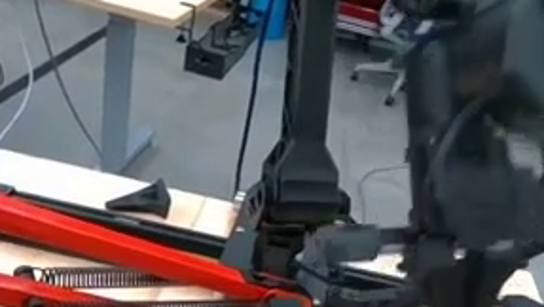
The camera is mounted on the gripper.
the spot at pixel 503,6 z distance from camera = 1 ft
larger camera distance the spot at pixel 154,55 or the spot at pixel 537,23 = the spot at pixel 154,55
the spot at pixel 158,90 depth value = 11 ft
